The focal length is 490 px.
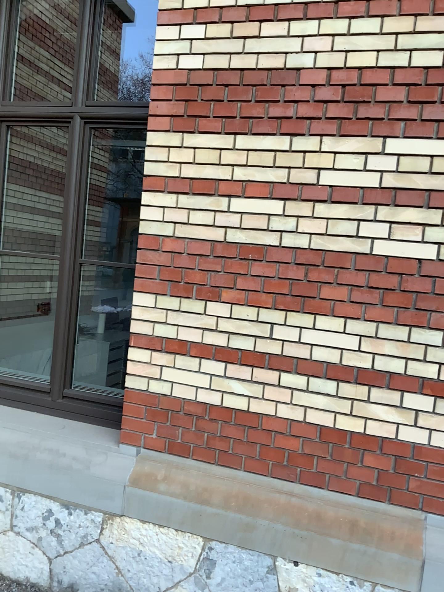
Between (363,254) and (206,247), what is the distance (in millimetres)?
712

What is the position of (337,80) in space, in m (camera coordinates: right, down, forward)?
(0.50, -0.90, 2.12)

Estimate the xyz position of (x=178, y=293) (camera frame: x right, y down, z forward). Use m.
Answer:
(-0.21, 0.02, 2.37)

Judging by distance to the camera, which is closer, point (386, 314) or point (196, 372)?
point (386, 314)

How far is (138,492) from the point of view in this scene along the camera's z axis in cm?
236

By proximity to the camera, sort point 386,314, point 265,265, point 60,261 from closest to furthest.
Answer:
point 386,314
point 265,265
point 60,261

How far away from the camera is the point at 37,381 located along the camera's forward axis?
2.89 metres

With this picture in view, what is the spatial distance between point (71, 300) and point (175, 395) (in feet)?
2.87

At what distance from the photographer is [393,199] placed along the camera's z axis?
2059 mm

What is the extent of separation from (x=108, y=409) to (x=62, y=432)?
0.87 ft

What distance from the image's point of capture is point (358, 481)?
215 centimetres

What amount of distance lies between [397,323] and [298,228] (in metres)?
0.59

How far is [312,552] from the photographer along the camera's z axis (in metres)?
2.11

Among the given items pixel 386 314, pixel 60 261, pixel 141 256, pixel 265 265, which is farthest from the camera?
pixel 60 261

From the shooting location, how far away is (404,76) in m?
2.04

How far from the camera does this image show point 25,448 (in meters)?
2.57

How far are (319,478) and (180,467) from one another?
2.15ft

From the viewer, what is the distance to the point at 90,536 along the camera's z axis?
2443 mm

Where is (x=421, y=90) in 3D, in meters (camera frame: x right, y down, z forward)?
(0.82, -0.82, 2.02)

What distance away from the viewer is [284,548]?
2.15m

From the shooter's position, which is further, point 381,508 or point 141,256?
point 141,256

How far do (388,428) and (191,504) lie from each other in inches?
37.7

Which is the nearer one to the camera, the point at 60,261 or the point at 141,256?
the point at 141,256
